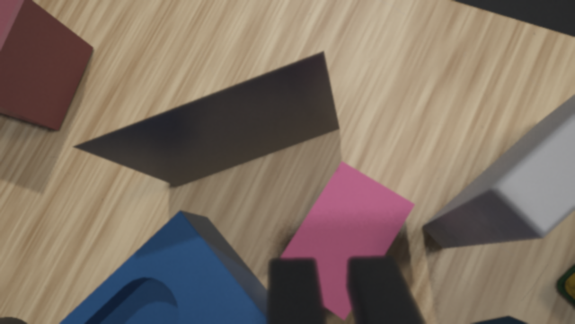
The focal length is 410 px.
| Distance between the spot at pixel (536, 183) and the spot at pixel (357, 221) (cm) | 7.5 |
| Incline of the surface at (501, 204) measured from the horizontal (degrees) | 89 |
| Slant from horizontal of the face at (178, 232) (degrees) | 0 |
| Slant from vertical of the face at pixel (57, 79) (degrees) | 0 |
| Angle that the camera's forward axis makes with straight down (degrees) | 17 |
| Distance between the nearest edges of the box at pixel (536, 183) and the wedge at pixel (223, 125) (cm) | 5.8 |
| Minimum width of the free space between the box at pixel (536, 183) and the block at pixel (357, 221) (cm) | 0.8 |
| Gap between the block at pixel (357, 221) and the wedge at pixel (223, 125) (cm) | 2.5 |
